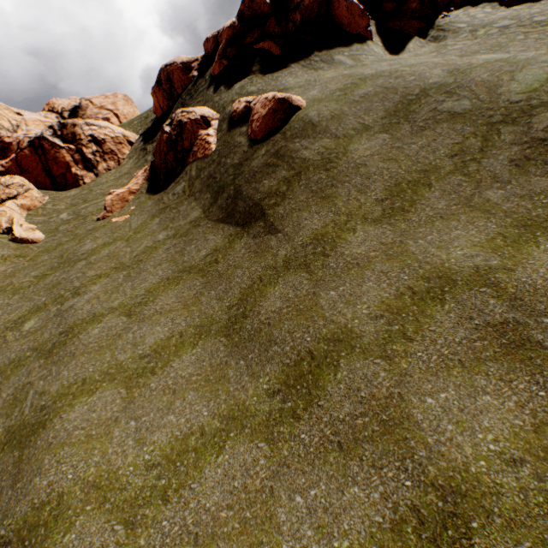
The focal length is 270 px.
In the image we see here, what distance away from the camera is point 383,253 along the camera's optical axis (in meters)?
7.86

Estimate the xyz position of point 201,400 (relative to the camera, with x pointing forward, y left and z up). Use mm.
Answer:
(6824, 1802, -3146)

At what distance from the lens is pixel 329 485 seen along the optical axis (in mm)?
4926

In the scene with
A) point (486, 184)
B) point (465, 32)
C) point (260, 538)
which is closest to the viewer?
point (260, 538)

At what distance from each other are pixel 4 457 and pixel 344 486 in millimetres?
8879

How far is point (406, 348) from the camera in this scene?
19.8 feet

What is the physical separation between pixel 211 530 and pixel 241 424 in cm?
177

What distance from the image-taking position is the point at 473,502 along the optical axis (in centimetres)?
418

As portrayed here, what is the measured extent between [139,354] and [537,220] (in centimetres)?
1182

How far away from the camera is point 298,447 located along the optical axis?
17.9 ft

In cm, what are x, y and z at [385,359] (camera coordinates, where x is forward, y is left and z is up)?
(595, -243, -185)

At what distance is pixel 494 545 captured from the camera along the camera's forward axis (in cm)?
386

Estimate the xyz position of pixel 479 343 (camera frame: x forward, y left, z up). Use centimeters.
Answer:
(576, -431, -147)

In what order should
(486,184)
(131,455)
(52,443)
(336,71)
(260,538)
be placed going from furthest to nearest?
(336,71) > (486,184) > (52,443) > (131,455) > (260,538)

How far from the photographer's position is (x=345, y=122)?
1166 cm

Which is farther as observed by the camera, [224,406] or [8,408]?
[8,408]

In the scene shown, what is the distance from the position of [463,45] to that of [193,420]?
79.0 ft

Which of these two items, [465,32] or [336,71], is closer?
[336,71]

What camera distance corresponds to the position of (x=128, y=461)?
610 cm

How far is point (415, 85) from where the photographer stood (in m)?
12.0

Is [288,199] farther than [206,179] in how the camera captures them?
No

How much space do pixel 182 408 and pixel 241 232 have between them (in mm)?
6514

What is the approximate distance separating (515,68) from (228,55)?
1767 cm
